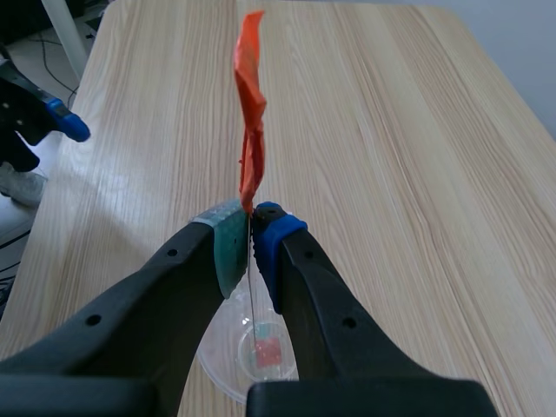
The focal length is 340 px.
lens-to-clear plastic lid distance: 0.267 meters.
